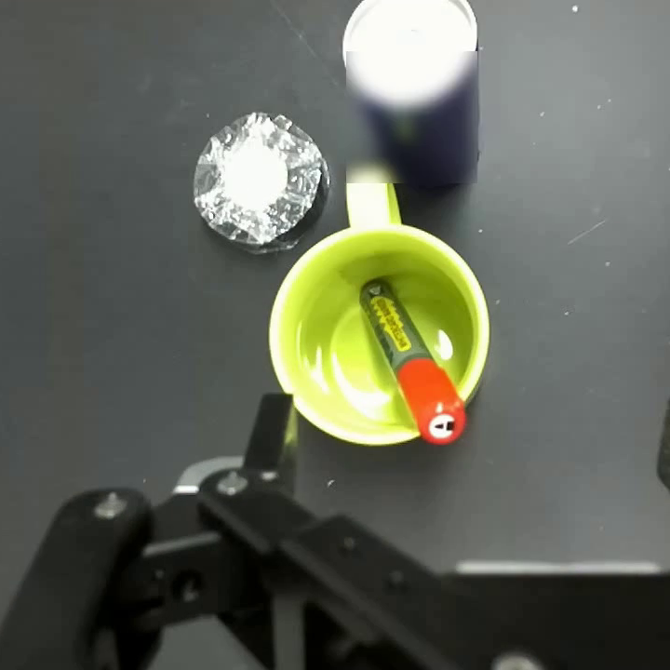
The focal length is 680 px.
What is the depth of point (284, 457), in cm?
13.0
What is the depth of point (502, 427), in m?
0.348
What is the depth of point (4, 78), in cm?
42.7
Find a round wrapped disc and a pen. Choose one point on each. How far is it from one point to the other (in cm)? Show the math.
Round wrapped disc: at (259, 182), depth ~ 36.5 cm
Pen: at (412, 362), depth ~ 28.1 cm
Gap in the image plane ~ 12.0 cm
Depth gap = 36.5 - 28.1 = 8.4 cm
Straight-line distance = sqrt(gap in the image plane**2 + depth gap**2) = sqrt(12.0**2 + 8.4**2) = 14.6 cm
